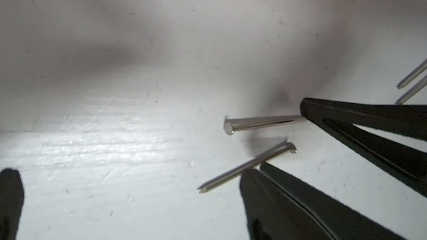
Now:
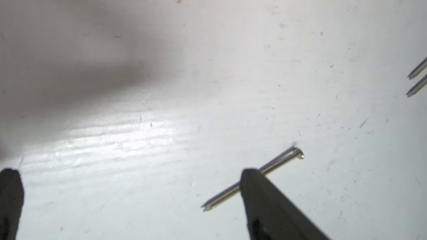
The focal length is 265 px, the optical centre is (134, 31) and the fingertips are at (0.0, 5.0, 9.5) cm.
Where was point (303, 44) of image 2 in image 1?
[299, 42]
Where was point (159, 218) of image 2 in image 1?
[158, 194]
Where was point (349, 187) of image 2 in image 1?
[338, 190]
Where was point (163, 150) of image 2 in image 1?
[165, 128]
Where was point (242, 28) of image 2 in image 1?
[245, 20]
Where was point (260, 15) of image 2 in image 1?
[262, 10]
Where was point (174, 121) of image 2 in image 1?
[177, 100]
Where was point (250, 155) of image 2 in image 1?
[245, 144]
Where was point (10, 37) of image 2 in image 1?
[38, 2]
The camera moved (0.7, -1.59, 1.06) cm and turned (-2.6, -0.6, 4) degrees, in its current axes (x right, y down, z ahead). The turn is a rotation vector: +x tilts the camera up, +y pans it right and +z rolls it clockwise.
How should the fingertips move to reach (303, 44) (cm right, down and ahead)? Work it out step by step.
Match in image 1: (299, 42)
Lens distortion: small
Without the rotation = (299, 42) rotated by (2.6, 0.6, -4) degrees = (303, 18)
Disparity in y = 18 - 44 = -26 px
Pixels from centre = 18 - 31 = -13 px
Depth = (focal length * move down - pixels from centre * move ahead) / disparity = (265 * (-1.59) - (-13) * 1.06) / (-26) = (-421.35 - (-13.78)) / (-26) = -407.57 / (-26) = 15.7 cm
Right of the camera = (x - centre x) * depth / focal length = (303 - 134) * 15.7 / 265 = 10.0 cm
Down from the camera = (y - centre y) * depth / focal length = (44 - 31) * 15.7 / 265 = 0.8 cm
From the fingertips = (right, down, depth) - fingertips = (10.0, 0.8, 15.7) - (0.0, 5.0, 9.5) = (10.0, -4.2, 6.2) cm
If I closed now, would that point be between the fingertips? no
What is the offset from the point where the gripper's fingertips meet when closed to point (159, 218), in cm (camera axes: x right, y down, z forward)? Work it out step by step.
Match in image 1: (158, 194)
Lens distortion: small
Without the rotation = (158, 194) rotated by (2.6, 0.6, -4) degrees = (171, 176)
Disparity in y = 176 - 218 = -42 px
Pixels from centre = 176 - 31 = 145 px
Depth = (focal length * move down - pixels from centre * move ahead) / disparity = (265 * (-1.59) - 145 * 1.06) / (-42) = (-421.35 - 153.7) / (-42) = -575.05 / (-42) = 13.7 cm
Right of the camera ≈ 1.3 cm
Down from the camera ≈ 9.1 cm
From the fingertips = (right, down, depth) - fingertips = (1.3, 9.1, 13.7) - (0.0, 5.0, 9.5) = (1.3, 4.1, 4.2) cm
If I closed now, would that point be between the fingertips? no
